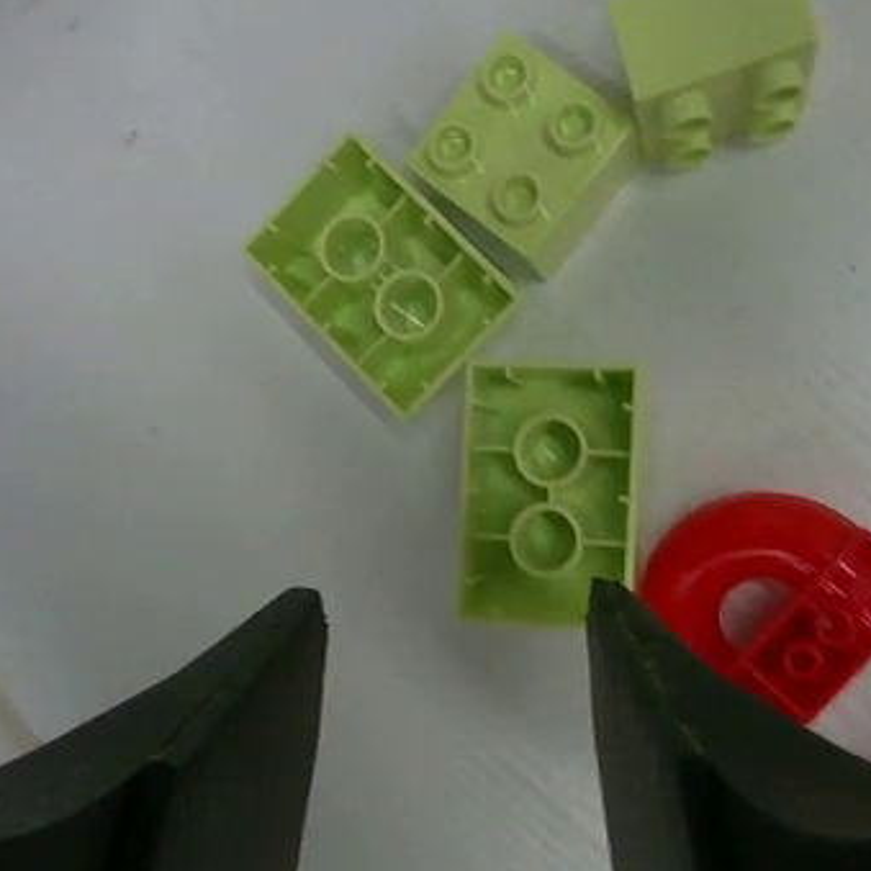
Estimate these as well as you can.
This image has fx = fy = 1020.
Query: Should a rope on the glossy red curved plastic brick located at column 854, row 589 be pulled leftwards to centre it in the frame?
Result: yes
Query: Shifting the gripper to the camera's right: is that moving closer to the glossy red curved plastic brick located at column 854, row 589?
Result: yes
